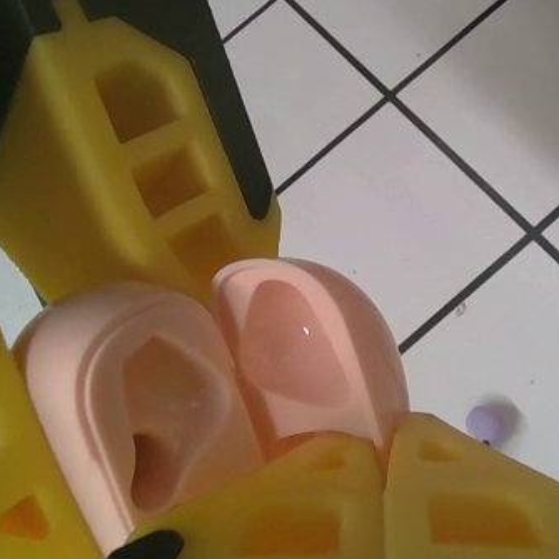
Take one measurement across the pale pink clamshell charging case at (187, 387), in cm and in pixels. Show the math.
Physical size ≈ 4.2 cm
Edge pixels: (48, 440), (381, 315)
Size in the image = √((381 - 48)² + (440 - 315)²) = 356 px
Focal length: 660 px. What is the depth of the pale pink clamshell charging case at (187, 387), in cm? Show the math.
Distance = focal length × physical size / size in the image = 660 × 4.2 / 356 = 7.8 cm
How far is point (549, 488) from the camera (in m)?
0.071
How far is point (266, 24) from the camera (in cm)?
36.3
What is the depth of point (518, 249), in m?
0.277
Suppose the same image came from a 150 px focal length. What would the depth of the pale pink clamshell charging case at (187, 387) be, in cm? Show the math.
Distance = focal length × physical size / size in the image = 150 × 4.2 / 356 = 1.8 cm
